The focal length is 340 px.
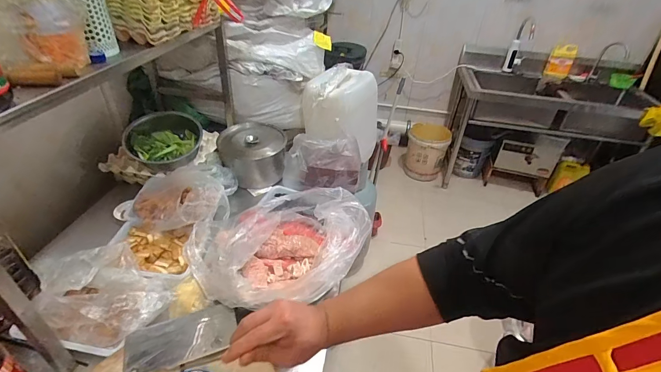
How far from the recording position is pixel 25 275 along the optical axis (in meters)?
0.766

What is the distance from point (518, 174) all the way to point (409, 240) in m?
1.062

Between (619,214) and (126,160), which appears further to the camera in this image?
(126,160)

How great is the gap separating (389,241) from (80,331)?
1712 millimetres

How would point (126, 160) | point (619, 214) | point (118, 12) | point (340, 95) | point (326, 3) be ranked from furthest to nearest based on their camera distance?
1. point (326, 3)
2. point (340, 95)
3. point (126, 160)
4. point (118, 12)
5. point (619, 214)

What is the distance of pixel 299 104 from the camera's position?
1.496 m

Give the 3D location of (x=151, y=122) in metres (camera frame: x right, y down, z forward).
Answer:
(-0.620, -0.219, 1.176)

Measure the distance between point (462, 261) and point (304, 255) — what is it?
1.459 ft

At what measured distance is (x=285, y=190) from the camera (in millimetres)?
1121

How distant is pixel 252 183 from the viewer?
1.221m

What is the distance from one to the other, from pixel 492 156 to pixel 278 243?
219.2 centimetres

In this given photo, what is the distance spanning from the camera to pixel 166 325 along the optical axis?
0.697m

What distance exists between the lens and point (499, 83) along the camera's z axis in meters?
2.368

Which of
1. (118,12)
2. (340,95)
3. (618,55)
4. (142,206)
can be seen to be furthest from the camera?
(618,55)

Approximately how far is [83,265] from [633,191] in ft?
3.096

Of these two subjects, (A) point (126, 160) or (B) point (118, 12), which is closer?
(B) point (118, 12)

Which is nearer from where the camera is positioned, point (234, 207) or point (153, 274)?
point (153, 274)

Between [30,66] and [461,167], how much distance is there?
8.650 ft

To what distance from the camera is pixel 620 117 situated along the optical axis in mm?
1921

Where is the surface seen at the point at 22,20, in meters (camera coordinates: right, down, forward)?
(-0.519, -0.279, 0.572)

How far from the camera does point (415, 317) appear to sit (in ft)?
1.575

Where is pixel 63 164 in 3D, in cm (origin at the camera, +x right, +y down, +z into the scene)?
(-89.5, -7.0, 113.8)

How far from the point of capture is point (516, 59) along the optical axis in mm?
2186
